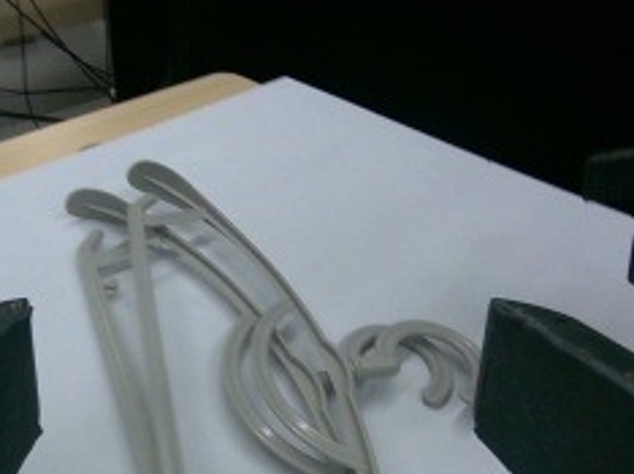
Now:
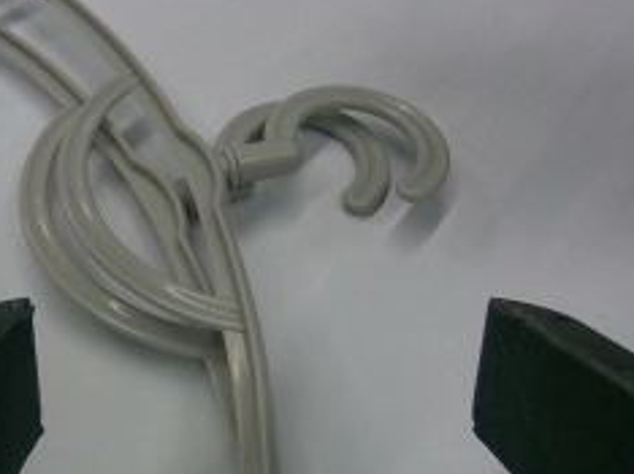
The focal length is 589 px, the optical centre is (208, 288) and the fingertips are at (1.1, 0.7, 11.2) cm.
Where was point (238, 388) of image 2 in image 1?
out of view
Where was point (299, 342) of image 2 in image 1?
out of view
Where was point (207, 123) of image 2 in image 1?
[338, 335]
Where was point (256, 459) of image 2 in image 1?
out of view
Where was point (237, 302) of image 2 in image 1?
[361, 453]
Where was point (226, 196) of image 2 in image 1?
[354, 386]
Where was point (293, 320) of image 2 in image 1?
[396, 472]
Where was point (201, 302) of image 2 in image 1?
[337, 448]
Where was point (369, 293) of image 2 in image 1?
[440, 459]
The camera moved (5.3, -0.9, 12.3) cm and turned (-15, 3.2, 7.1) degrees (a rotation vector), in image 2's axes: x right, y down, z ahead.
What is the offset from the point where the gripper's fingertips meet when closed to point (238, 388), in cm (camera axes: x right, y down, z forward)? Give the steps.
In image 1: out of view, so can't triangulate
Estimated depth: about 15.8 cm
Right of the camera = (x - centre x) * depth / focal length = (238 - 208) * 15.8 / 589 = 0.8 cm
Down from the camera = (y - centre y) * depth / focal length = (388 - 288) * 15.8 / 589 = 2.7 cm
From the fingertips = (right, down, depth) - fingertips = (0.8, 2.7, 15.8) - (1.1, 0.7, 11.2) = (-0.3, 2.0, 4.6) cm
Would the fingertips close on that exact spot? no
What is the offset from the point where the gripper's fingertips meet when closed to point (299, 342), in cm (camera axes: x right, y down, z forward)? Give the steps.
In image 1: out of view, so can't triangulate
Estimated depth: about 18.0 cm
Right of the camera = (x - centre x) * depth / focal length = (299 - 208) * 18.0 / 589 = 2.8 cm
Down from the camera = (y - centre y) * depth / focal length = (342 - 288) * 18.0 / 589 = 1.7 cm
From the fingertips = (right, down, depth) - fingertips = (2.8, 1.7, 18.0) - (1.1, 0.7, 11.2) = (1.7, 1.0, 6.8) cm
Would the fingertips close on that exact spot? no
